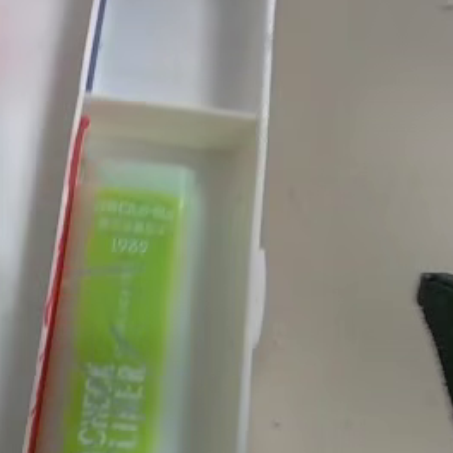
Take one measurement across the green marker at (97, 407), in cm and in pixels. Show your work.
True size ≈ 2.7 cm
Edge pixels: (45, 403), (181, 415)
Size in the image = √((181 − 45)² + (415 − 403)²) = 137 px
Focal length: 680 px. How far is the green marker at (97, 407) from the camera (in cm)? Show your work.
Distance = focal length × true size / size in the image = 680 × 2.7 / 137 = 13.4 cm
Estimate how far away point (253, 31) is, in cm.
16.5
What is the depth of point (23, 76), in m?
0.156
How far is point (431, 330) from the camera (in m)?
0.102
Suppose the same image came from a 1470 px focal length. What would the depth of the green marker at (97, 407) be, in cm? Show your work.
Distance = focal length × true size / size in the image = 1470 × 2.7 / 137 = 29.0 cm
